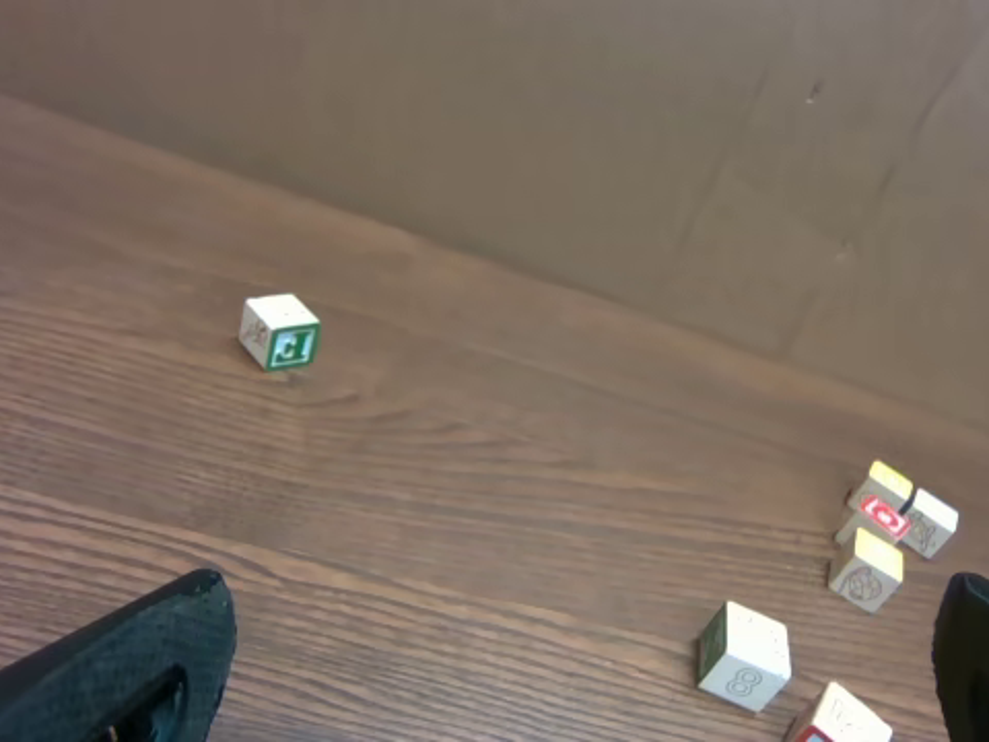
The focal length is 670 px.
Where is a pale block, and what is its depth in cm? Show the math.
Position in the image: (932, 516)
Edge pixels: (913, 547), (941, 502)
Size in the image = sqrt((941 - 913)**2 + (547 - 502)**2) = 53 px
Real size ~ 3.8 cm
Depth = focal length * real size / size in the image = 670 * 3.8 / 53 = 48.0 cm
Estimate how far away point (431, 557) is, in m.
0.307
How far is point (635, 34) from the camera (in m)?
0.527
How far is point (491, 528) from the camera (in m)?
0.335
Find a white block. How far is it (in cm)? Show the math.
Position in the image: (868, 563)
Edge pixels: (849, 600), (885, 542)
Size in the image = sqrt((885 - 849)**2 + (600 - 542)**2) = 68 px
Real size ~ 4.0 cm
Depth = focal length * real size / size in the image = 670 * 4.0 / 68 = 39.4 cm
